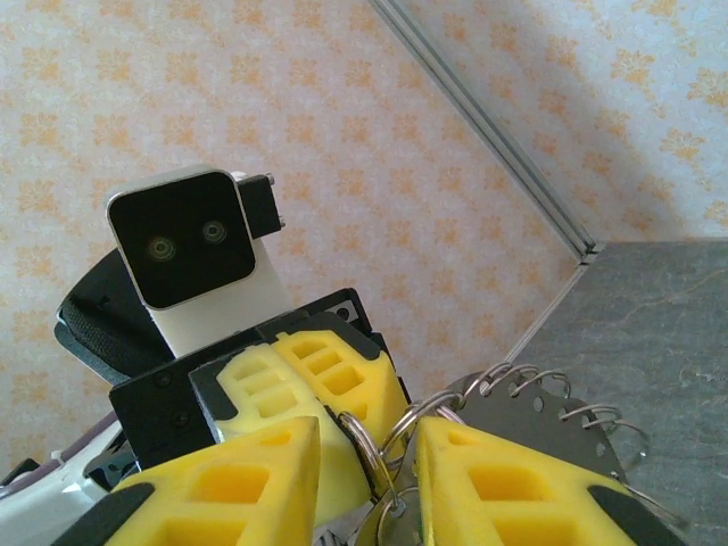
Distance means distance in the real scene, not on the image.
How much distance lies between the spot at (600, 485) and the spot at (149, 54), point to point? Approximately 0.79 meters.
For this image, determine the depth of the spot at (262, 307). Looks like 0.18 meters.
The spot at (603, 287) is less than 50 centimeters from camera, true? nope
